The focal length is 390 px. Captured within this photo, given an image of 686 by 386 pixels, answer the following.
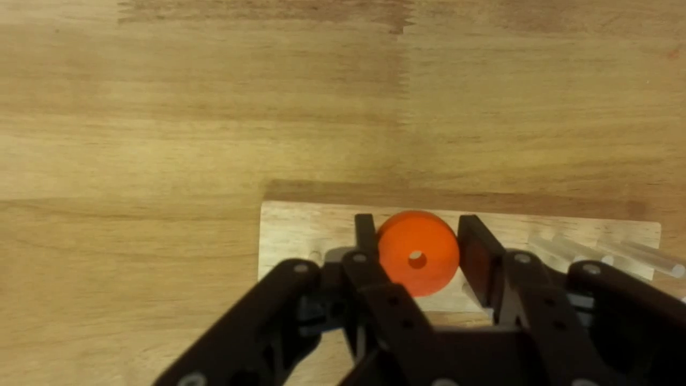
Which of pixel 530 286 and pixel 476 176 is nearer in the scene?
pixel 530 286

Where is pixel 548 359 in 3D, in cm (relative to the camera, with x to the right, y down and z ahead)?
(3.9, 3.1, 7.5)

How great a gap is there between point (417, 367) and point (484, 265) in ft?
0.241

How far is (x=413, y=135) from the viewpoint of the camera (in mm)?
200

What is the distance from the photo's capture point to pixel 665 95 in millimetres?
215

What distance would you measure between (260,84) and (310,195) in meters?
0.059

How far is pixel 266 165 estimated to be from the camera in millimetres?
193

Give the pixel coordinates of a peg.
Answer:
[315,257]

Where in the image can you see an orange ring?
(418, 228)

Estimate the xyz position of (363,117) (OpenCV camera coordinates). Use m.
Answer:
(0.009, -0.039, 0.195)

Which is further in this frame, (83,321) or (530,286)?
(83,321)

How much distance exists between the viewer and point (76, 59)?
175 millimetres

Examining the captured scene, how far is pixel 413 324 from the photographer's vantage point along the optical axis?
8.9 centimetres

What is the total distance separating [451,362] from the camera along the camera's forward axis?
0.076m

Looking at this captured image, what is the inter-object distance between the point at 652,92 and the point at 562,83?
5.3cm

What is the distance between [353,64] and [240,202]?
88 mm

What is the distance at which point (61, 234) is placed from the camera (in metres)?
0.186

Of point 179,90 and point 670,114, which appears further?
point 670,114

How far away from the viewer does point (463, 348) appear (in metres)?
0.088
